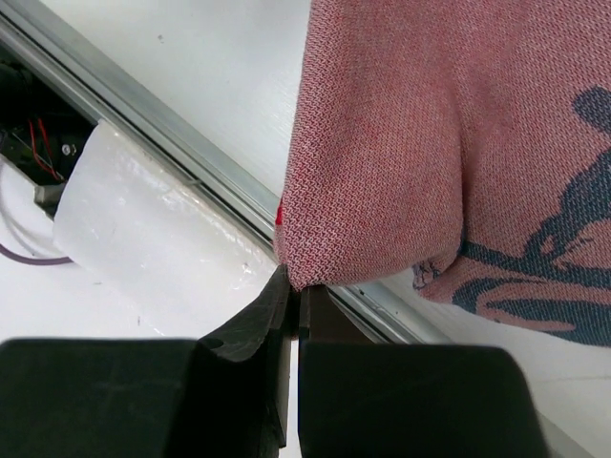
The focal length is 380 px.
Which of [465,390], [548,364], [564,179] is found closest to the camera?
[465,390]

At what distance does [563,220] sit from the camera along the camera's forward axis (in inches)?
6.45

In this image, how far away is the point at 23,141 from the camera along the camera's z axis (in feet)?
1.246

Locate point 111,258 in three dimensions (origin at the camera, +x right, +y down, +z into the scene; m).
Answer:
(-0.203, 0.032, 0.372)

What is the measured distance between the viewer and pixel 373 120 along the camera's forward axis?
0.145 meters

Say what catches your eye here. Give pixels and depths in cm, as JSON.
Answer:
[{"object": "weave", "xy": [401, 143], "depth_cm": 14.8}, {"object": "metal rail", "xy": [144, 125], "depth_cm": 34.3}]

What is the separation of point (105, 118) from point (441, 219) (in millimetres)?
324

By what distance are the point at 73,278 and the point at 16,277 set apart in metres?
0.090

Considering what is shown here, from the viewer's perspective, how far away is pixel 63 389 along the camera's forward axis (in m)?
0.031

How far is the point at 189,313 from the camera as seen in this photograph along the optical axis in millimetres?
363

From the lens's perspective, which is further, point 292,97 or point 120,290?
point 120,290

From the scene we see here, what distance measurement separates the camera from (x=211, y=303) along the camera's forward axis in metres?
0.353

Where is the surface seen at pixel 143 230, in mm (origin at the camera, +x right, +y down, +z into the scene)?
(-161, 4, 352)

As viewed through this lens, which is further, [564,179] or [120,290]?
[120,290]

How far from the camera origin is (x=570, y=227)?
6.43 inches

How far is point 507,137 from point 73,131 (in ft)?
1.257

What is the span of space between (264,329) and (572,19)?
187mm

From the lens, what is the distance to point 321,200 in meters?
0.128
